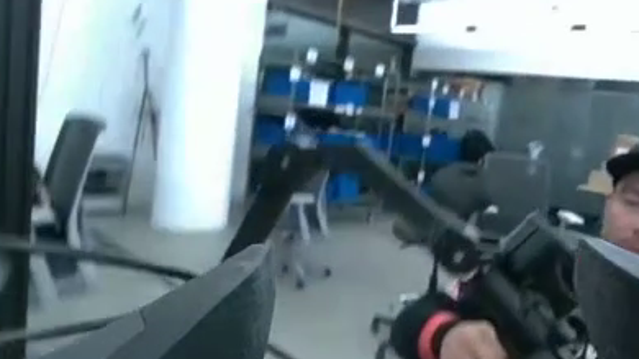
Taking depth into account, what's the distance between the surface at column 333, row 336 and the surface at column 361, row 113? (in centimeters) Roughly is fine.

Around 303 centimeters.

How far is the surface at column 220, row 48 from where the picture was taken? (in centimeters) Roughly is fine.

Estimated at 486 centimeters.

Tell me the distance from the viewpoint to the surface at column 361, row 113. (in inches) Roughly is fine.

Looks like 224 inches.

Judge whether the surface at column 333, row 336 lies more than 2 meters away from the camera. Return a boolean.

True

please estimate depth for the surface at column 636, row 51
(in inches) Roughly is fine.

That's 172 inches.

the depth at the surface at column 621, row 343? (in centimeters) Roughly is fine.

I'd estimate 9 centimeters.

